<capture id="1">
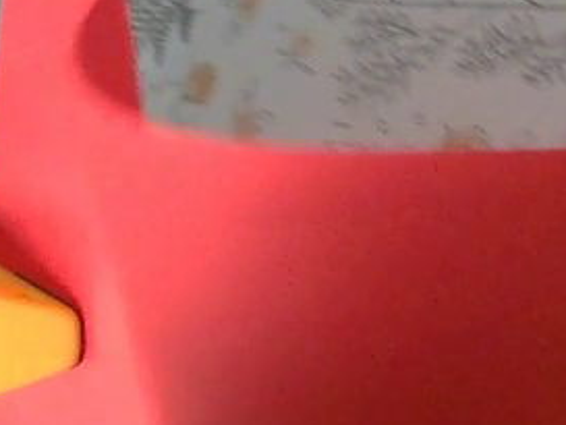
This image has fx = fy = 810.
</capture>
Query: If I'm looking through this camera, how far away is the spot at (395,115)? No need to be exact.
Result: Approximately 12 inches.
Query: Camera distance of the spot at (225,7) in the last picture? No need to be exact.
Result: Approximately 15 inches.
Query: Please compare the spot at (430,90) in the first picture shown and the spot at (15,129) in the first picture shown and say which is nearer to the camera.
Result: The spot at (15,129) in the first picture shown.
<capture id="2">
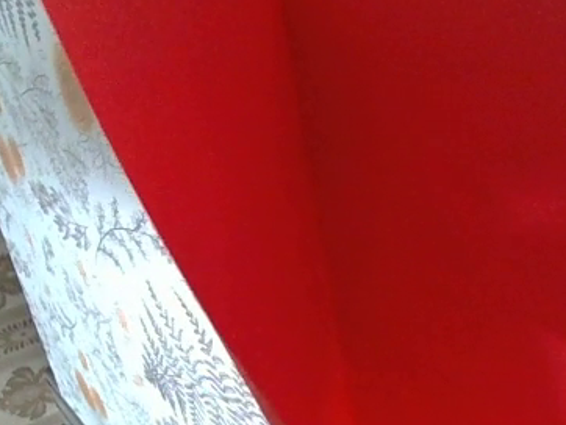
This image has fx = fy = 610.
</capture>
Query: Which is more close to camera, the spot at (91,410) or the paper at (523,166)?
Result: The paper at (523,166).
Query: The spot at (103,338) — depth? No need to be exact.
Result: Approximately 16 inches.
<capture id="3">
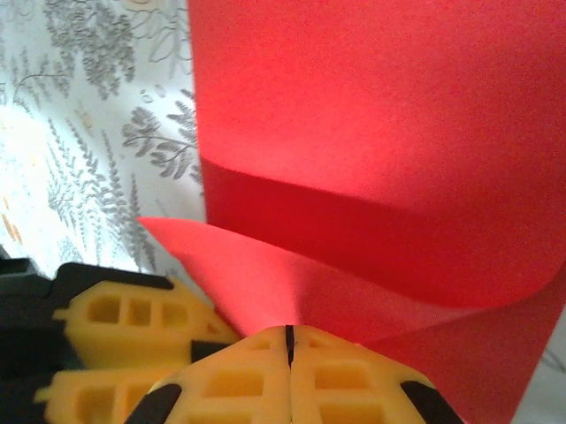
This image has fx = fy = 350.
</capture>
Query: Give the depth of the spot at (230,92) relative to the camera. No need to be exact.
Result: Approximately 4 inches.
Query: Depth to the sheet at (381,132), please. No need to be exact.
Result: Approximately 3 inches.
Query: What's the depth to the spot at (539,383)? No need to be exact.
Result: Approximately 3 inches.
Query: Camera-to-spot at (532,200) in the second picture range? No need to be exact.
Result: Approximately 4 inches.
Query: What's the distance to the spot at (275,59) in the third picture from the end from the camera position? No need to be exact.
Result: Approximately 14 inches.
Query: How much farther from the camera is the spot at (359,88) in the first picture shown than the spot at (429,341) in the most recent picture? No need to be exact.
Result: 9 inches.
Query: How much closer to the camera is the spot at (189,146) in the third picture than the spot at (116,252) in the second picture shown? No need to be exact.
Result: 8 inches.
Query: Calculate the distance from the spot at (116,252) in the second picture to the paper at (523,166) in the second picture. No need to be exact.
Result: Approximately 10 inches.
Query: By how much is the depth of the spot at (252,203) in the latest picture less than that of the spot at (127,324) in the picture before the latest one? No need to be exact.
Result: 10 inches.
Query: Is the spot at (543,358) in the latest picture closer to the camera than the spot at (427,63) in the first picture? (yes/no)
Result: Yes.
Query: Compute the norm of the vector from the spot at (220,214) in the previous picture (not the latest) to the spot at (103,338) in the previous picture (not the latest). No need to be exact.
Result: Approximately 12 inches.
